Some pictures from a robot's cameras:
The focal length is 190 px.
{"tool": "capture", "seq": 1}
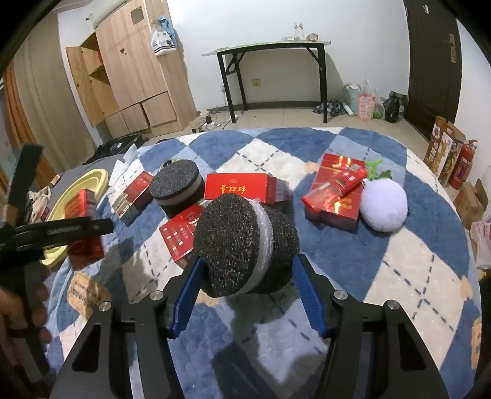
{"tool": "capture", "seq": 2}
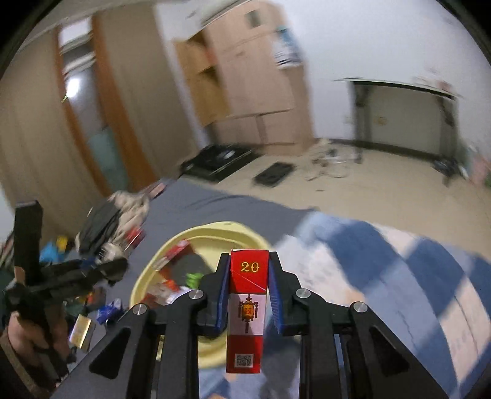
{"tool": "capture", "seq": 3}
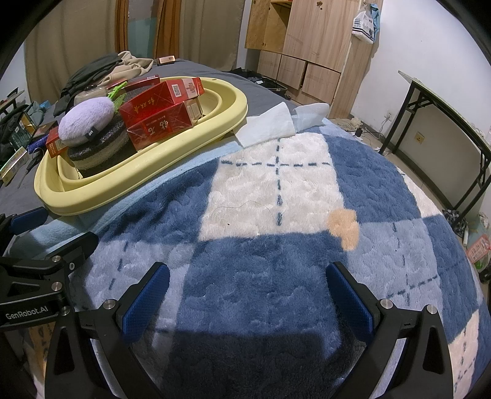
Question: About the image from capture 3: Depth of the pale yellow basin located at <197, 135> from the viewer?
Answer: ~0.139 m

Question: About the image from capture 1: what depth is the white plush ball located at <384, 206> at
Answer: ~0.171 m

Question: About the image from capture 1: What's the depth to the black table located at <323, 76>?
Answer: ~1.118 m

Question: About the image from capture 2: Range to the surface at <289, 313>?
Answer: ~0.073 m

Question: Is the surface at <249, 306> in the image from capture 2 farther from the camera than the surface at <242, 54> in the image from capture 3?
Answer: no

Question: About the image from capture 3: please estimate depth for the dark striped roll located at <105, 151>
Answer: ~0.122 m

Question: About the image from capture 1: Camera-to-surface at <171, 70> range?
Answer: ~1.357 m

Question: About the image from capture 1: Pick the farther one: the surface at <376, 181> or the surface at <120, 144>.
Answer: the surface at <120, 144>

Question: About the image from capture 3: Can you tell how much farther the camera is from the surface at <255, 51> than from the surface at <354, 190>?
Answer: ~1.451 m

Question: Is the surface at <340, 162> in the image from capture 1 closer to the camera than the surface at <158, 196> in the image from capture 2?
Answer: yes

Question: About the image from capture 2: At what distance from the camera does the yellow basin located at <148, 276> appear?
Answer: ~0.345 m

